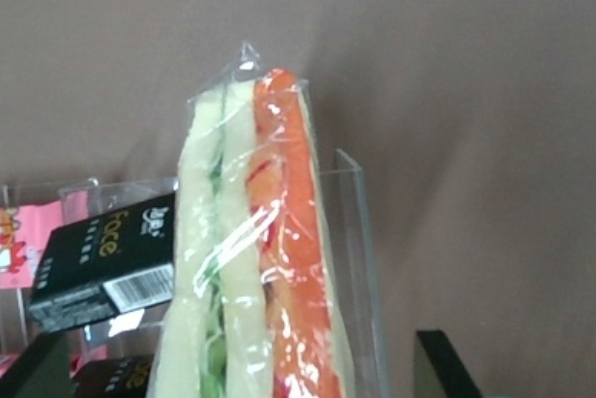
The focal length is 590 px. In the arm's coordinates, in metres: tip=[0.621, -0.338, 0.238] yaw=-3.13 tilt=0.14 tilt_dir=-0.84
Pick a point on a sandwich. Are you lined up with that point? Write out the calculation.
Sandwich: pixel (248, 303)
Where the gripper would land: (255, 320)
Gap right in the picture: about -0.003 m
Gap up in the picture: about 0.003 m
Picture right, in the arm's axes = (cos(yaw), sin(yaw)) = (cos(-3.13), sin(-3.13)) = (-1.000, -0.012)
Picture up, in the arm's axes = (-sin(yaw), cos(yaw)) = (0.012, -1.000)
Move = gap right * picture right + gap up * picture up = -0.003 * (-1.000, -0.012) + 0.003 * (0.012, -1.000) = (0.003, -0.003) m
New position = tip + move = (0.621, -0.338) + (0.003, -0.003) = (0.624, -0.341) m
Distance to move = sqrt(0.003^2 + (-0.003)^2) = 0.004 m
Lined up (within 0.02 m)? 0.004 < 0.02, so yes
